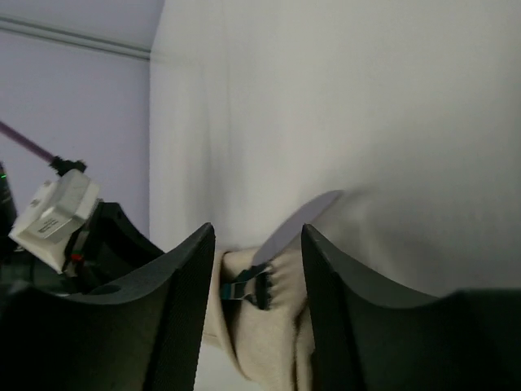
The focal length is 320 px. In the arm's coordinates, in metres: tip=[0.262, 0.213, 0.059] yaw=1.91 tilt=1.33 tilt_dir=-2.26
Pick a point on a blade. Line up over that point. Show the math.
Blade: pixel (308, 212)
Spot straight below the gripper: (335, 233)
Offset right in the image ≈ -0.013 m
Offset up in the image ≈ 0.011 m
Image right, in the arm's axes = (cos(yaw), sin(yaw)) = (cos(1.91), sin(1.91)) = (-0.333, 0.943)
Image up, in the arm's axes = (-sin(yaw), cos(yaw)) = (-0.943, -0.333)
Move = offset right × image right + offset up × image up = -0.013 × (-0.333, 0.943) + 0.011 × (-0.943, -0.333) = (-0.006, -0.016) m
Target = tip + move = (0.262, 0.213) + (-0.006, -0.016) = (0.256, 0.197) m
Length of the move = √((-0.006)² + (-0.016)²) = 0.017 m
Already lined up (within 0.02 m)? 0.017 < 0.02, so yes
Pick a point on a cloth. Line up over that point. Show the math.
Cloth: pixel (269, 345)
Spot straight below the gripper: (335, 233)
Offset right in the image ≈ -0.035 m
Offset up in the image ≈ -0.065 m
Image right, in the arm's axes = (cos(yaw), sin(yaw)) = (cos(1.91), sin(1.91)) = (-0.333, 0.943)
Image up, in the arm's axes = (-sin(yaw), cos(yaw)) = (-0.943, -0.333)
Move = offset right × image right + offset up × image up = -0.035 × (-0.333, 0.943) + (-0.065) × (-0.943, -0.333) = (0.073, -0.011) m
Target = tip + move = (0.262, 0.213) + (0.073, -0.011) = (0.335, 0.202) m
Length of the move = √(0.073² + (-0.011)²) = 0.074 m
Already lined up (within 0.02 m)? 0.074 ≥ 0.02, so no
